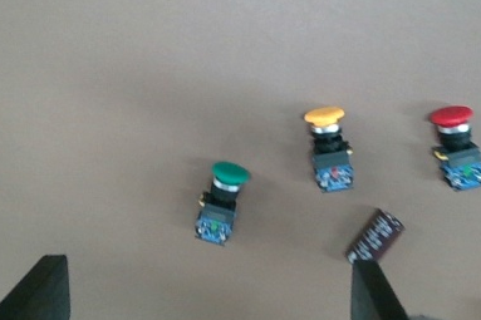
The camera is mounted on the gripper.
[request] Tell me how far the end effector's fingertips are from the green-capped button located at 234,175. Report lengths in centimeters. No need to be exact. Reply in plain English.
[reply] Measured from the fingertips, the green-capped button located at 234,175 is 32 cm away.
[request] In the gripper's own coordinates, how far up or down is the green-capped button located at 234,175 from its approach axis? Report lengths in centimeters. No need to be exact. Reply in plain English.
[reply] The gripper's vertical error to the green-capped button located at 234,175, expressed in its own frame, is 6 cm down.
